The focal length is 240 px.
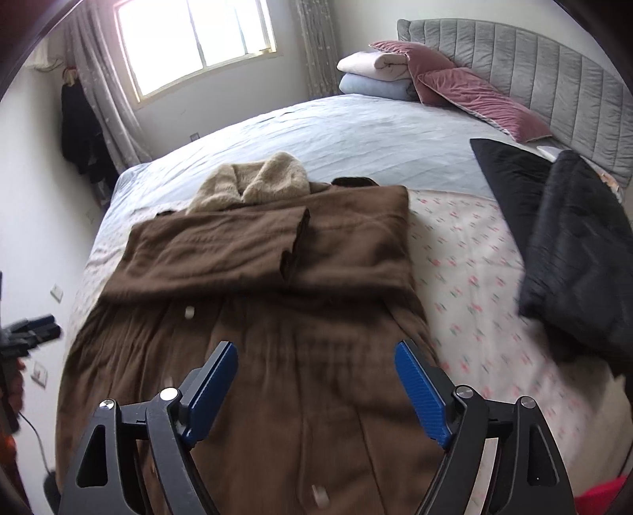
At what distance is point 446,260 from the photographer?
0.999ft

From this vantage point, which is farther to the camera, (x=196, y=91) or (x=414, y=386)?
(x=196, y=91)

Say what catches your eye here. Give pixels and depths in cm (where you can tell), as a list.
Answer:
- pale blue cover [376, 131]: 70.1 cm
- grey headboard [554, 71]

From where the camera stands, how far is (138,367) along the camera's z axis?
0.782ft

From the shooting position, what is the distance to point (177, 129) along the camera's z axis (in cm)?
170.1

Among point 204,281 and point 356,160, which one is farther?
point 356,160

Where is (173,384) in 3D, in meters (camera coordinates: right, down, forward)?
(-0.165, 0.128, 0.228)

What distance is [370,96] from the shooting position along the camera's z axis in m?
1.165

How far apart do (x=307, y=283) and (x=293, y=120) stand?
39.08 inches

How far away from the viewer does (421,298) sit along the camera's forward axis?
0.897 ft

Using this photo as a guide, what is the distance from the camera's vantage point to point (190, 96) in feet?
5.165

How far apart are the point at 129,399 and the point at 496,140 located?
116.8cm

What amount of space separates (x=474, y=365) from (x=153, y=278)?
17.83 inches

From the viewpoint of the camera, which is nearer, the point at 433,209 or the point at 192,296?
the point at 192,296

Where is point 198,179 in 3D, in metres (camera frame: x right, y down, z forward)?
(-0.371, -0.299, 0.666)

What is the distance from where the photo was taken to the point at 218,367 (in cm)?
9.3

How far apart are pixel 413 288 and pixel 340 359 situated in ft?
0.375

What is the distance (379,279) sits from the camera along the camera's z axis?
25.9 cm
